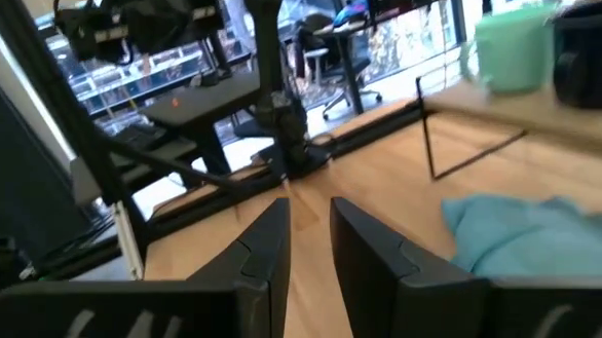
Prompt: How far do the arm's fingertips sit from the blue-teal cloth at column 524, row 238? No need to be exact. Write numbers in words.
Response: three hundred thirty-eight millimetres

